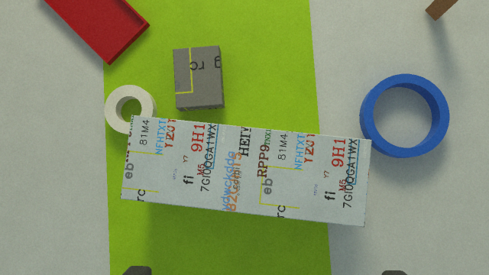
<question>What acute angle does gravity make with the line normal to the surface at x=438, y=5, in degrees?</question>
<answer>90°</answer>
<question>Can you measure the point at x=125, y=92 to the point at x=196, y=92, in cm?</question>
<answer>8.8 centimeters</answer>
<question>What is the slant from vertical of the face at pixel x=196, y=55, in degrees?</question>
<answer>90°</answer>
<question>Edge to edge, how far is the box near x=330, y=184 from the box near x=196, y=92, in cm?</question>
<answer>2.2 centimeters</answer>
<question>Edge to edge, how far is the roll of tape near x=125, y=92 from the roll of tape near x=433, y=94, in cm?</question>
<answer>24.9 centimeters</answer>
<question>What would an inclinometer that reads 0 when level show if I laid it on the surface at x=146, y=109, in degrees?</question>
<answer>0°</answer>
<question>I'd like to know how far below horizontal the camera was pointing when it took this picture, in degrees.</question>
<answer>84°</answer>
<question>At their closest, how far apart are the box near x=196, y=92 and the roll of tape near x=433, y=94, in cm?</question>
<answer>16.4 centimeters</answer>
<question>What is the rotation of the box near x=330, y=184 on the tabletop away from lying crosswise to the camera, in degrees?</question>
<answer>6°</answer>
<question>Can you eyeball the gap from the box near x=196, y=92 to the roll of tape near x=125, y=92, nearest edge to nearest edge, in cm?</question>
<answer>2.9 centimeters</answer>
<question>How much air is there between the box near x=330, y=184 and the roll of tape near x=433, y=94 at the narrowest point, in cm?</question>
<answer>2.1 centimeters</answer>
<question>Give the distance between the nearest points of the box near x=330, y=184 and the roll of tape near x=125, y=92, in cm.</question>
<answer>0.7 centimeters</answer>
